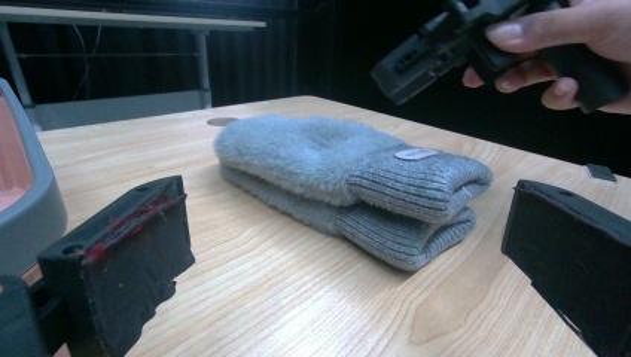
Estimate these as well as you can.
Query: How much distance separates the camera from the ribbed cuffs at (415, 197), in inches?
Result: approximately 6.8 in
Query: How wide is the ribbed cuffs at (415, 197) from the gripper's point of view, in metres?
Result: approximately 0.034 m
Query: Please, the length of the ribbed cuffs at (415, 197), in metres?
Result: approximately 0.082 m
